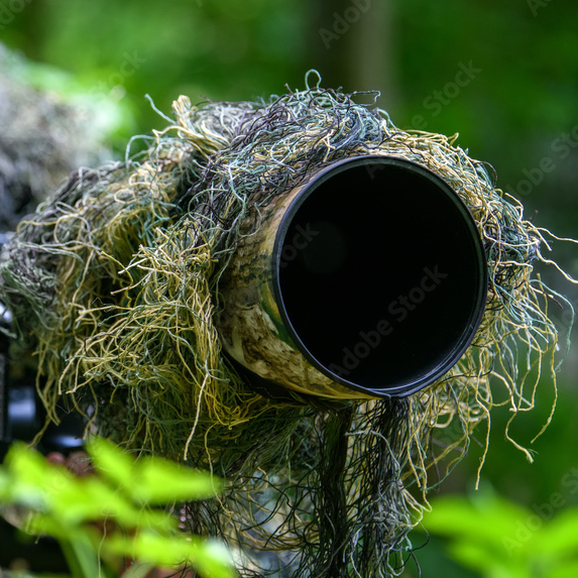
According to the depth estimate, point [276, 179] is 92.3 cm from the camera.
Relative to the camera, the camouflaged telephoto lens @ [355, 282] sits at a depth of 96.9 cm.
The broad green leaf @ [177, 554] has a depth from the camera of 92.1 cm.
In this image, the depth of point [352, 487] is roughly 100.1 cm.
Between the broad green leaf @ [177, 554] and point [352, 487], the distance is 15.4 cm.
